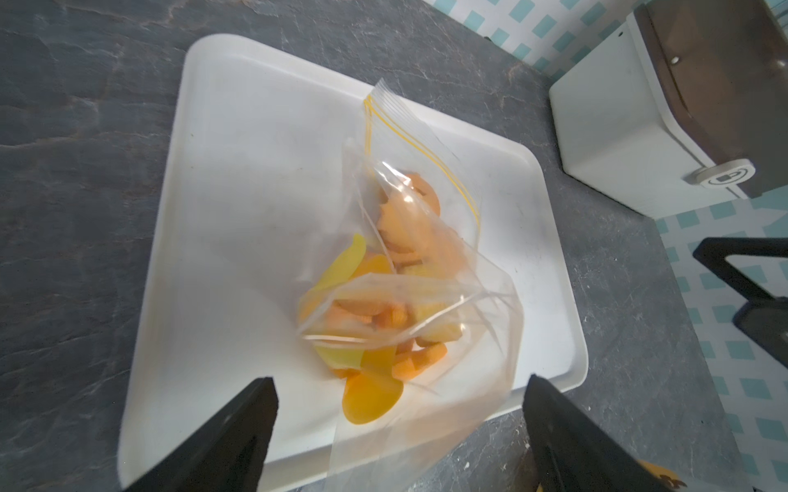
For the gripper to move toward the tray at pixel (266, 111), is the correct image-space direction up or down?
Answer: up
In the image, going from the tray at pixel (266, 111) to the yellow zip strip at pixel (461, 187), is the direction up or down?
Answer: down
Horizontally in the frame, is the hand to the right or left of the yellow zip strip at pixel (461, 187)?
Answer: left
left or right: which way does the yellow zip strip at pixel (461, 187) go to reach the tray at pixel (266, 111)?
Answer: left
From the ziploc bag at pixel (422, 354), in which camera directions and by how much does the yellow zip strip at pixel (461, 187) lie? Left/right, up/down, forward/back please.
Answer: right: 0.052 m, up: 0.116 m, forward: 0.129 m
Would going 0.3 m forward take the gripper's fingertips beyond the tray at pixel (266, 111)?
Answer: yep
